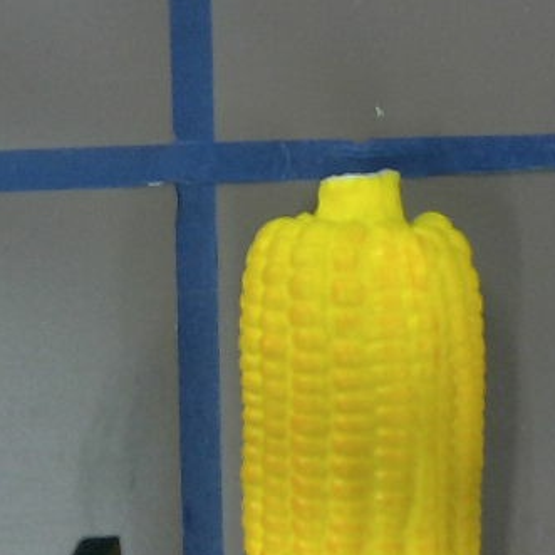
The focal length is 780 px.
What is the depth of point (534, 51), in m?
0.186
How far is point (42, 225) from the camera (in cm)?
18.7
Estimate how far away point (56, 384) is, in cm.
18.9
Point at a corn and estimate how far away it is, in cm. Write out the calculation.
Pixel: (363, 309)
Endpoints: (243, 420), (482, 420)
Size in the image = 482 - 243 = 239 px
Real size ≈ 4.9 cm
Depth = focal length × real size / size in the image = 780 × 4.9 / 239 = 16.0 cm
